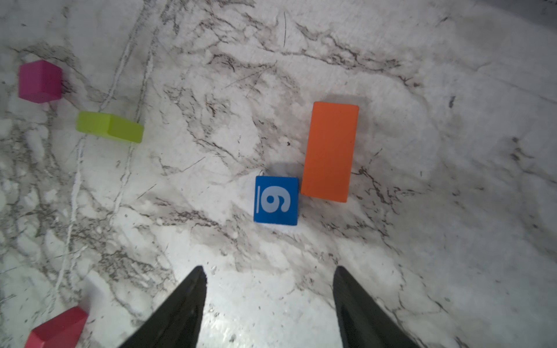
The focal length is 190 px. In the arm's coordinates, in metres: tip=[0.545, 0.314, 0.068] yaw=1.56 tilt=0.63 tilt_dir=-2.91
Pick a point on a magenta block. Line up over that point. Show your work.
Magenta block: pixel (39, 74)
Going straight down, the gripper lands at: (279, 250)
Offset right in the image: about -0.220 m
Offset up in the image: about 0.141 m
Image right, in the arm's axes = (cos(yaw), sin(yaw)) = (cos(1.56), sin(1.56)) = (0.011, 1.000)
Image up, in the arm's axes = (-sin(yaw), cos(yaw)) = (-1.000, 0.011)
Move = offset right * image right + offset up * image up = -0.220 * (0.011, 1.000) + 0.141 * (-1.000, 0.011) = (-0.143, -0.218) m
Target = tip + move = (0.545, 0.314) + (-0.143, -0.218) = (0.402, 0.096) m
Distance to move = sqrt((-0.143)^2 + (-0.218)^2) = 0.261 m
Lined up to begin with (within 0.02 m)? 0.261 >= 0.02, so no
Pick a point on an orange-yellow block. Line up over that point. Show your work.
Orange-yellow block: pixel (325, 180)
Going straight down, the gripper lands at: (279, 250)
Offset right in the image: about 0.033 m
Offset up in the image: about 0.046 m
Image right, in the arm's axes = (cos(yaw), sin(yaw)) = (cos(1.56), sin(1.56)) = (0.011, 1.000)
Image up, in the arm's axes = (-sin(yaw), cos(yaw)) = (-1.000, 0.011)
Move = offset right * image right + offset up * image up = 0.033 * (0.011, 1.000) + 0.046 * (-1.000, 0.011) = (-0.046, 0.034) m
Target = tip + move = (0.545, 0.314) + (-0.046, 0.034) = (0.499, 0.348) m
Distance to move = sqrt((-0.046)^2 + 0.034^2) = 0.057 m
Lined up to begin with (within 0.02 m)? 0.057 >= 0.02, so no
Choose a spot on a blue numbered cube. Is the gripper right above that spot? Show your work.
Blue numbered cube: pixel (275, 208)
Going straight down, the gripper lands at: (279, 250)
Offset right in the image: about -0.001 m
Offset up in the image: about 0.029 m
Image right, in the arm's axes = (cos(yaw), sin(yaw)) = (cos(1.56), sin(1.56)) = (0.011, 1.000)
Image up, in the arm's axes = (-sin(yaw), cos(yaw)) = (-1.000, 0.011)
Move = offset right * image right + offset up * image up = -0.001 * (0.011, 1.000) + 0.029 * (-1.000, 0.011) = (-0.029, -0.001) m
Target = tip + move = (0.545, 0.314) + (-0.029, -0.001) = (0.516, 0.313) m
Distance to move = sqrt((-0.029)^2 + (-0.001)^2) = 0.029 m
Lined up (within 0.02 m)? 0.029 >= 0.02, so no
